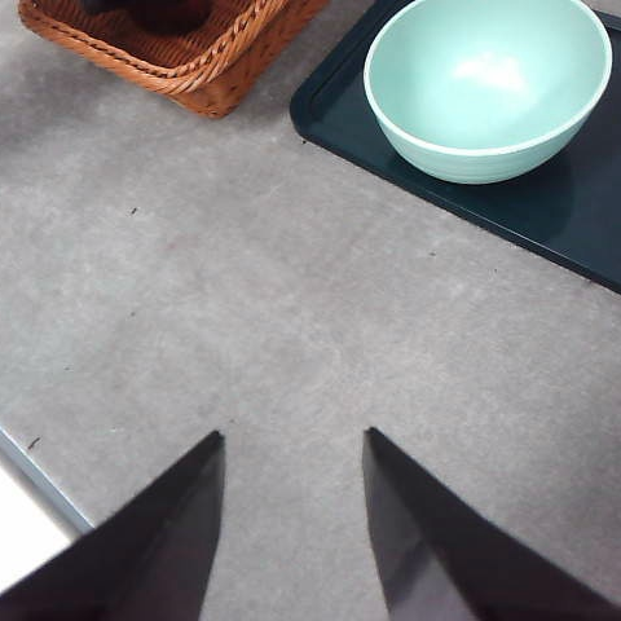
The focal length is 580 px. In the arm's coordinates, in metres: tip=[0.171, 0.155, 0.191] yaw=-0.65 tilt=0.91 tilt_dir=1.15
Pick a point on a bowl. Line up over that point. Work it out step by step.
Bowl: pixel (488, 84)
Going straight down, the gripper lands at: (394, 549)
Offset right in the picture ≈ 0.080 m
Offset up in the picture ≈ 0.259 m
Picture right, in the arm's axes = (cos(yaw), sin(yaw)) = (cos(-0.65), sin(-0.65)) = (0.796, -0.605)
Picture up, in the arm's axes = (-sin(yaw), cos(yaw)) = (0.605, 0.796)
Move = offset right * picture right + offset up * picture up = 0.080 * (0.796, -0.605) + 0.259 * (0.605, 0.796) = (0.220, 0.158) m
Goal = tip + move = (0.171, 0.155) + (0.220, 0.158) = (0.391, 0.313) m
Length of the move = sqrt(0.220^2 + 0.158^2) = 0.271 m
Already lined up (within 0.02 m)? 0.271 >= 0.02, so no
